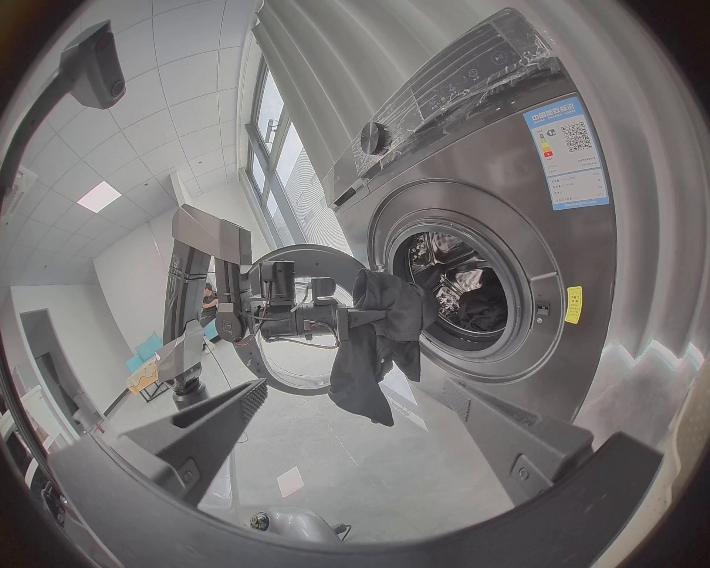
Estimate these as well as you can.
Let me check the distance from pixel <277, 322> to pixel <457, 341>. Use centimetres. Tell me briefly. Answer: The vector from pixel <277, 322> to pixel <457, 341> has a length of 42 cm.
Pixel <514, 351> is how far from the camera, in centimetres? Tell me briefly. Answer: The estimated depth of pixel <514, 351> from the camera is 27 cm.
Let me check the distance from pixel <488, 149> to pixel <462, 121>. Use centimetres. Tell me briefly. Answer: The vector from pixel <488, 149> to pixel <462, 121> has a length of 5 cm.
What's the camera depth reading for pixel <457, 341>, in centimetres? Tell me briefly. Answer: The depth of pixel <457, 341> is 43 cm.
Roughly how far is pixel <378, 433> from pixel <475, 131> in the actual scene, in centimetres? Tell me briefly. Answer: The straight-line distance between pixel <378, 433> and pixel <475, 131> is 83 cm.
